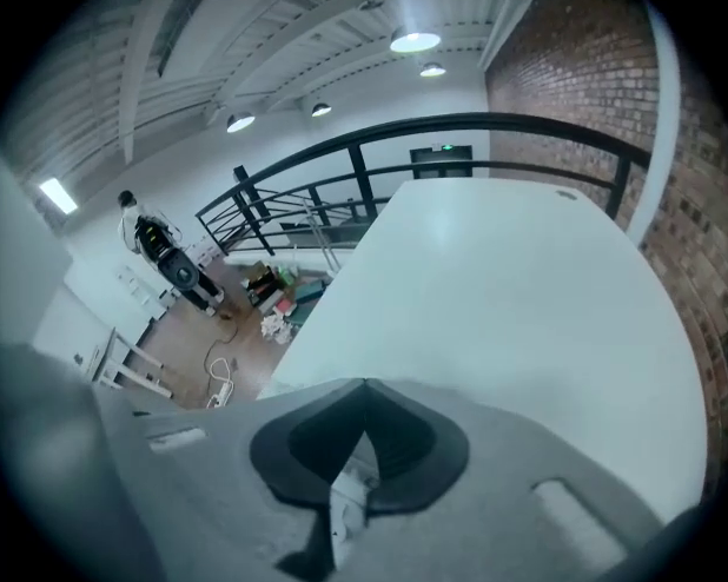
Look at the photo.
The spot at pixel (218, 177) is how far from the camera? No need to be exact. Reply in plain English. The depth of the spot at pixel (218, 177) is 2.91 meters.
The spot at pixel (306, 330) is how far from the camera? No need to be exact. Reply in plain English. The depth of the spot at pixel (306, 330) is 0.22 meters.
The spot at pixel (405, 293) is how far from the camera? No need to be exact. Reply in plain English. The depth of the spot at pixel (405, 293) is 0.22 meters.
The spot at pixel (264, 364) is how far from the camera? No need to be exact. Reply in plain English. The depth of the spot at pixel (264, 364) is 1.15 meters.
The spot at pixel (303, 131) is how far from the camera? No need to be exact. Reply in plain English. The depth of the spot at pixel (303, 131) is 4.42 meters.
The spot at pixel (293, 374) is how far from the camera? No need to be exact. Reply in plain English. The depth of the spot at pixel (293, 374) is 0.18 meters.
